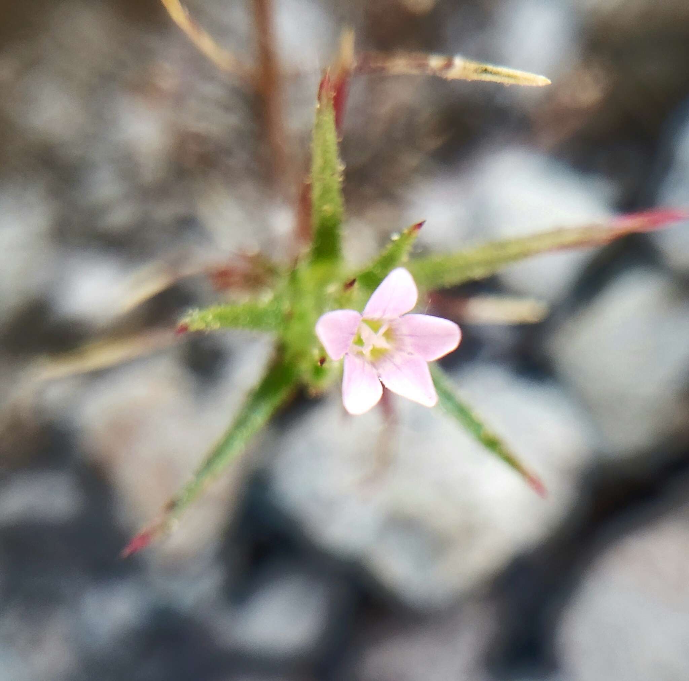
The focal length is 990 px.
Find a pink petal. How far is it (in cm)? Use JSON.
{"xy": [426, 335], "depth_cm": 4.4}
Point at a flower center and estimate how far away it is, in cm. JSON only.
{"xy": [372, 339], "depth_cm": 4.5}
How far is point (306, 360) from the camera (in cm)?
4.9
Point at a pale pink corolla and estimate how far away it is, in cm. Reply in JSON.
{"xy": [387, 345], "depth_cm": 4.5}
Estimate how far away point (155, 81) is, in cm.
6.9
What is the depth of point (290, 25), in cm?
6.8
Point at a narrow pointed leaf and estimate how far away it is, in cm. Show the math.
Position in the image: (224, 450)
Endpoints: (124, 556), (293, 367)
Span in the image = sqrt((293 - 124)^2 + (556 - 367)^2) = 254 px
Physical span: about 1.2 cm
Distance = focal length * physical span / span in the image = 990 * 1.2 / 254 = 4.7 cm
